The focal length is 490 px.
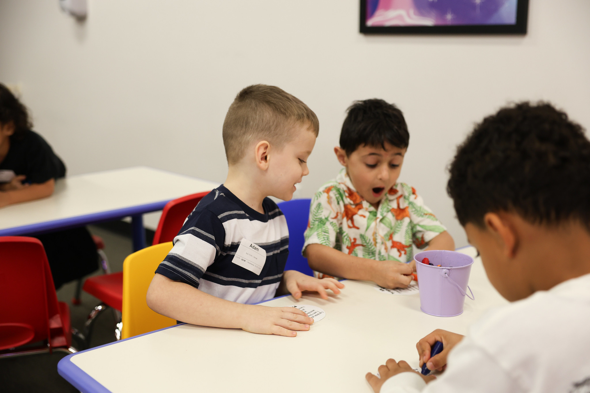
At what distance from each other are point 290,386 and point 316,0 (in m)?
2.44

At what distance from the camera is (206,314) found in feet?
3.55

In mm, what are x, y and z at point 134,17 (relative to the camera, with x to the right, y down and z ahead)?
(-1271, -1413, 3893)

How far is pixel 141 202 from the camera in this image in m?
2.32

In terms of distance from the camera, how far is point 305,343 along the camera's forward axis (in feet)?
3.36

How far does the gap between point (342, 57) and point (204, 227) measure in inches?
74.2

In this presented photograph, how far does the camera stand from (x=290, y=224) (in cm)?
189

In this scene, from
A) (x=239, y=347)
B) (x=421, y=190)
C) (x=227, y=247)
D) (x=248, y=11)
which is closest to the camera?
(x=239, y=347)

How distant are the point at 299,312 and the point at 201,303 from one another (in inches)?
8.7

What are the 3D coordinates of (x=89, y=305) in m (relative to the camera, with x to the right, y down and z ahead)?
(-1.28, 0.68, 3.07)

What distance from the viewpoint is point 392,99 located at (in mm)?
2605

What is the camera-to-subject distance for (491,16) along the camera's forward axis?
2199mm

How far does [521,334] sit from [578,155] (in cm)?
24

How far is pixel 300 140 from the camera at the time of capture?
133 centimetres

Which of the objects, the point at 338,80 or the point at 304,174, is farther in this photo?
the point at 338,80

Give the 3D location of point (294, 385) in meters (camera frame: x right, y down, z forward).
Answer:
(0.00, 0.33, 0.87)

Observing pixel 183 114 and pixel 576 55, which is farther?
pixel 183 114

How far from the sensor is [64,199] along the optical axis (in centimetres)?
234

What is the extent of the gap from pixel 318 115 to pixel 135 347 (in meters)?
2.13

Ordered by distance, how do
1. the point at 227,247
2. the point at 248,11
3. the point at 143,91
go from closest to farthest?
the point at 227,247 → the point at 248,11 → the point at 143,91

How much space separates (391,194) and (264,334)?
83 cm

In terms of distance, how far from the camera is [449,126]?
2436 millimetres
